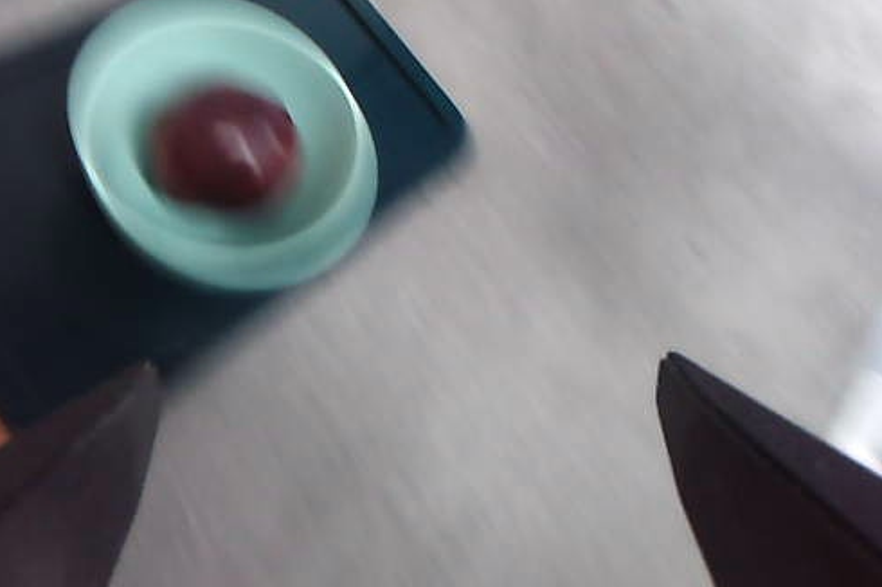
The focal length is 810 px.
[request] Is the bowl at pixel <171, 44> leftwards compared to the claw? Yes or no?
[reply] yes
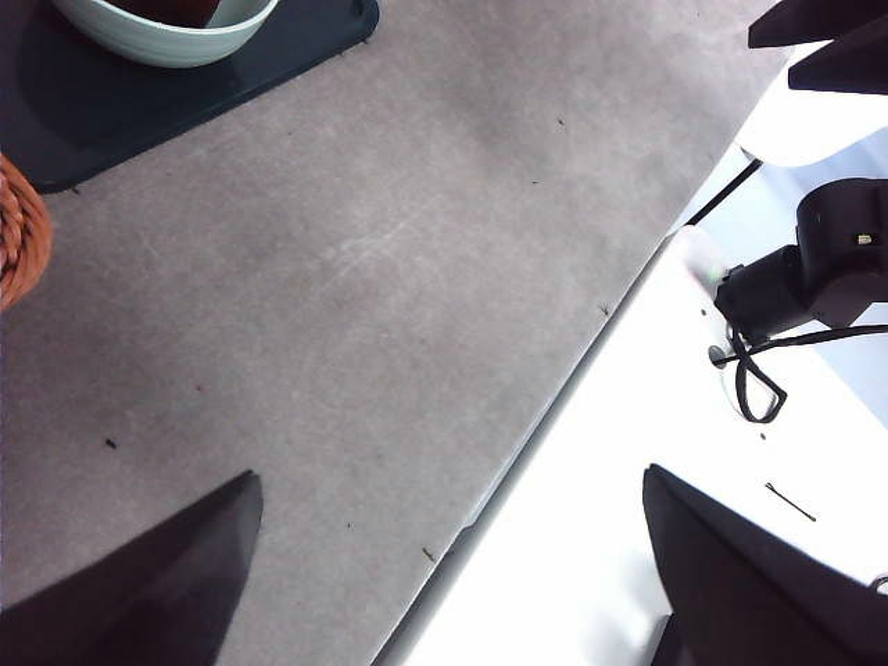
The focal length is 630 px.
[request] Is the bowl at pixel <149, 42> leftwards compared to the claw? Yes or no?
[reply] yes
